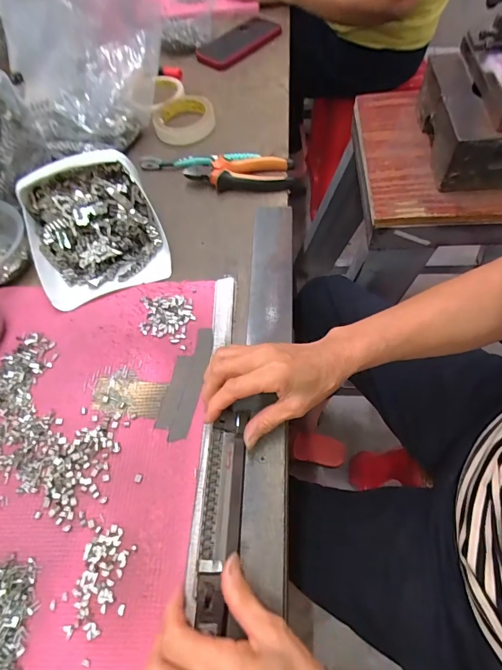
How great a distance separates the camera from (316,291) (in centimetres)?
64.3

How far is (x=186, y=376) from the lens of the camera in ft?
1.31

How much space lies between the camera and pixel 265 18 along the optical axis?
2.659 feet

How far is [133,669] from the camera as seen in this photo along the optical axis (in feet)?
0.94

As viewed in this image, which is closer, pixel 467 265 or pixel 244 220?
pixel 244 220

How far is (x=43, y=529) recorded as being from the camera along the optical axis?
0.34 metres

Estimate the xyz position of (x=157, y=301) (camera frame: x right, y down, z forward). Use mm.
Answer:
(-108, -38, 441)

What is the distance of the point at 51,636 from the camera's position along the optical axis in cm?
29.9

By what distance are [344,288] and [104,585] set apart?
1.677 feet

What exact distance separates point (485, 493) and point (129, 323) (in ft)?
1.36

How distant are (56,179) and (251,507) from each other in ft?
1.48

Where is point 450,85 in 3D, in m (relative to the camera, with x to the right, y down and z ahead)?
(0.289, -0.362, 0.556)

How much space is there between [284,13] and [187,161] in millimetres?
501

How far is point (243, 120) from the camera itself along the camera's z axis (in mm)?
636

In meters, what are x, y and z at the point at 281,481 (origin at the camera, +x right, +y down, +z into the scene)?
(0.028, 0.133, 0.348)

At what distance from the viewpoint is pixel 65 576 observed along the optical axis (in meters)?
0.32

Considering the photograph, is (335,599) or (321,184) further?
(321,184)

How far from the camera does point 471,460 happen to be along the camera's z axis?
0.42 metres

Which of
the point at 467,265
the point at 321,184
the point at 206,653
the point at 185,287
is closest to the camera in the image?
the point at 206,653

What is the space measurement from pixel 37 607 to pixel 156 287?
319 mm

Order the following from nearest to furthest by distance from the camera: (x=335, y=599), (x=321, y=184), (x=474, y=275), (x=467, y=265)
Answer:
(x=474, y=275)
(x=335, y=599)
(x=467, y=265)
(x=321, y=184)

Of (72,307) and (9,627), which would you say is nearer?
(9,627)

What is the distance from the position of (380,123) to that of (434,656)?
2.448ft
